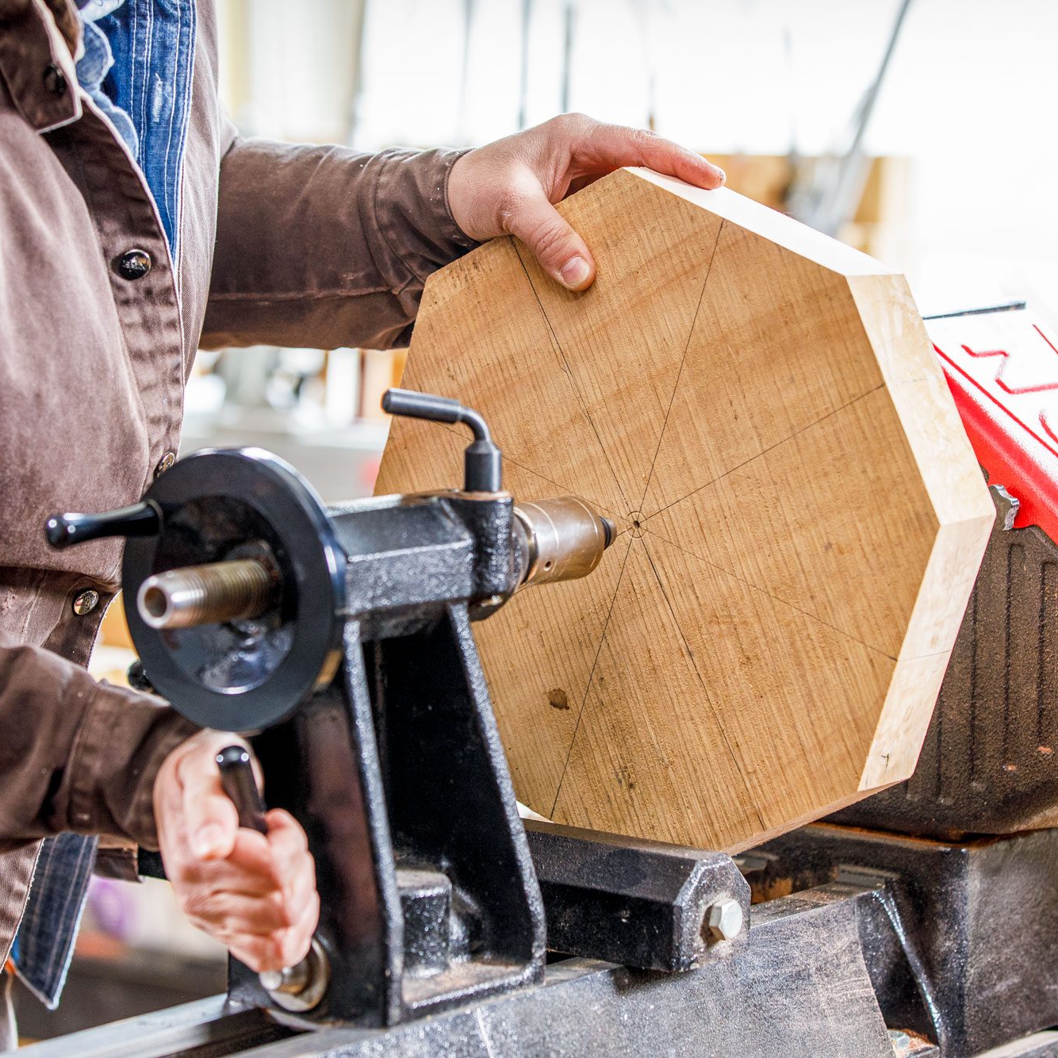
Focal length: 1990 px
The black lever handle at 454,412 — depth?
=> The black lever handle at 454,412 sits 1.12 metres from the camera.
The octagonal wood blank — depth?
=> The octagonal wood blank sits 1.24 metres from the camera.
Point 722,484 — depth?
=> Point 722,484 sits 1.24 metres from the camera.
